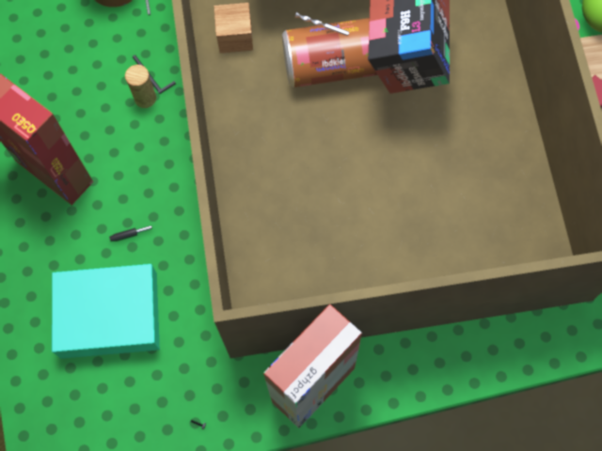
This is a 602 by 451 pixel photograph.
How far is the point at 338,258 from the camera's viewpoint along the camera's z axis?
3.455ft

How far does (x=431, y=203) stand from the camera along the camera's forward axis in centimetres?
107.3

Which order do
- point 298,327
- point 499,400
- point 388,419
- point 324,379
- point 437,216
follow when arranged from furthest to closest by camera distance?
point 499,400, point 437,216, point 388,419, point 298,327, point 324,379

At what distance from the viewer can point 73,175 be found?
1.04m

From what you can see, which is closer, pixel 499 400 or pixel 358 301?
pixel 358 301

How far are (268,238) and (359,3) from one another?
0.32 m

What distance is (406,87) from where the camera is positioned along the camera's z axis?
1.03m

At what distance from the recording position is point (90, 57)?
45.06 inches

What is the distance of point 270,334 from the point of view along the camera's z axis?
0.94 metres

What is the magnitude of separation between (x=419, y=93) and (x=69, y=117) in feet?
1.36

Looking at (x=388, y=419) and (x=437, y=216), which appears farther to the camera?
(x=437, y=216)

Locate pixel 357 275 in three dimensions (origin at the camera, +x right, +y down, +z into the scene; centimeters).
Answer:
(6.3, 5.6, 104.6)

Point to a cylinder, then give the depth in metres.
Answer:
(140,85), 1.069 metres

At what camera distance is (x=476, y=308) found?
980 millimetres

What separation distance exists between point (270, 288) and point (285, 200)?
10.5cm

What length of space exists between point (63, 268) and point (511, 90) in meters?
0.56

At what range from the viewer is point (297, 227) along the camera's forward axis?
1.07 meters

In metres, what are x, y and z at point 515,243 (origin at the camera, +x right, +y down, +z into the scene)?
(0.239, 0.020, 1.056)
